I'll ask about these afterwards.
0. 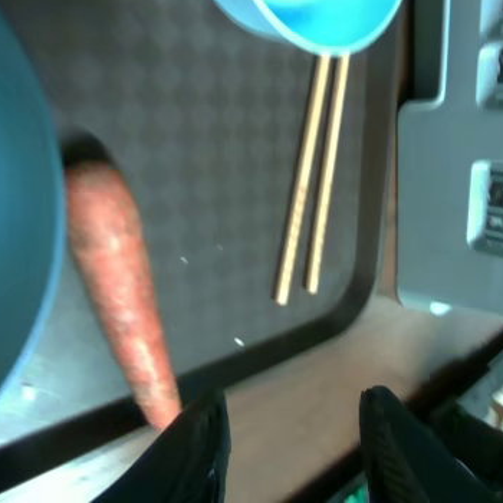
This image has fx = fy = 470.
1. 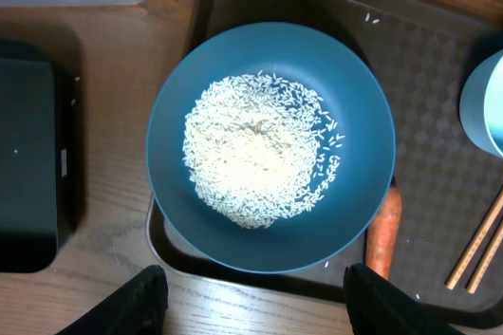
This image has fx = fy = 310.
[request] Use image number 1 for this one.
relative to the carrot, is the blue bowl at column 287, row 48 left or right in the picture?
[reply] Left.
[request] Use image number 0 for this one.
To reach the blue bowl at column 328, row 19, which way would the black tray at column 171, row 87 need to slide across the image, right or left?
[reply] Right.
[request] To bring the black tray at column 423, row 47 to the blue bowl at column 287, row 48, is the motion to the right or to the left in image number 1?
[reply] Left.
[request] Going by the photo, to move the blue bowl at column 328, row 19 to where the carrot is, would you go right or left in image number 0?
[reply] Left.
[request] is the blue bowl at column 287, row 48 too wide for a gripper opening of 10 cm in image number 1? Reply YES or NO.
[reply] YES.
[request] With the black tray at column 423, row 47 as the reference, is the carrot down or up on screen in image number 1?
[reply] Down.
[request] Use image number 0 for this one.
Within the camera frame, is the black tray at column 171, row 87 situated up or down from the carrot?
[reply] Up.
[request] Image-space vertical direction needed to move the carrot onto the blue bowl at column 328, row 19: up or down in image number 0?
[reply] Up.
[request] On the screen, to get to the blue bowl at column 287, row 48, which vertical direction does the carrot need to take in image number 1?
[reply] Up.
